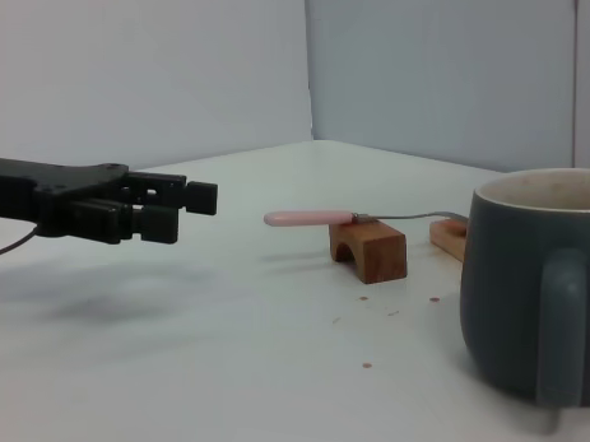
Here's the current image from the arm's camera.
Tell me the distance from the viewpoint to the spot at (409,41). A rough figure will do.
84 cm
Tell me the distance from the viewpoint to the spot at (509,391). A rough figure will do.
36 cm
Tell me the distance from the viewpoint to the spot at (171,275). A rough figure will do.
54 cm
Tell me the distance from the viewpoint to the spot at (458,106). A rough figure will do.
80 cm
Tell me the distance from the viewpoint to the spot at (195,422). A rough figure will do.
34 cm
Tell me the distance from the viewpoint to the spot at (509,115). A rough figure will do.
75 cm
